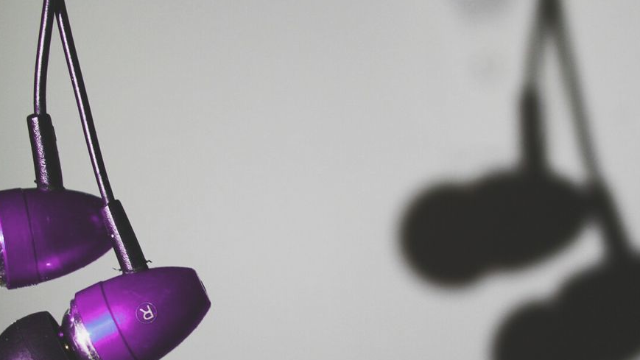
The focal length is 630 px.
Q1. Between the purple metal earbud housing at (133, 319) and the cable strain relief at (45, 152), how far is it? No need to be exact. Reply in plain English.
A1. Going straight from the cable strain relief at (45, 152) to the purple metal earbud housing at (133, 319) covers 23mm.

